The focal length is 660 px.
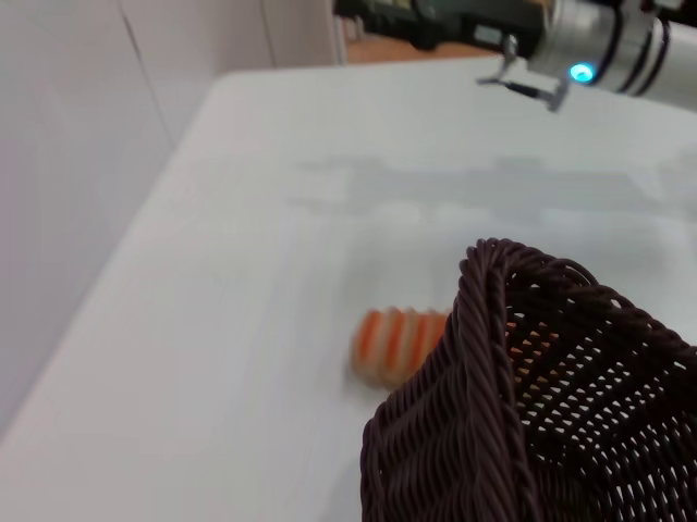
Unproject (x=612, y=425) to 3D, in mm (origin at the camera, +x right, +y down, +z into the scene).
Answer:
(171, 103, 423)

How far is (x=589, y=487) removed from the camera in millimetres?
430

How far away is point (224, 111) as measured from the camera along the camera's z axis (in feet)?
2.835

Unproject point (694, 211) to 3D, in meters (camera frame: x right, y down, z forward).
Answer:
(0.327, -0.049, 0.622)

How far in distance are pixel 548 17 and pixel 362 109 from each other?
0.372 meters

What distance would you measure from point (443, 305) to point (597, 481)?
19.5 centimetres

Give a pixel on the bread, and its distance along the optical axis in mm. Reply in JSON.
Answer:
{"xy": [395, 346], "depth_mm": 496}

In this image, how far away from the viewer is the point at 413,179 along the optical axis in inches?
27.94

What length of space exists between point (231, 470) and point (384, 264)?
23.6 cm

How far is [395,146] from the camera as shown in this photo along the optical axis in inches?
29.88

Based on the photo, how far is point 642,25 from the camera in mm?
463

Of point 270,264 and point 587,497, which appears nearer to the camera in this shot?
point 587,497

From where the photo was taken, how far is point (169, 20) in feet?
2.518

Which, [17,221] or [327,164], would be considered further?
[327,164]

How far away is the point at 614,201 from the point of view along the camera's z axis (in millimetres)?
645

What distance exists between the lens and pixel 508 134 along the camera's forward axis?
747 mm

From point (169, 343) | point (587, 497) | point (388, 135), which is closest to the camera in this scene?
point (587, 497)

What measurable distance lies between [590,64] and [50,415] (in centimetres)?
49.0
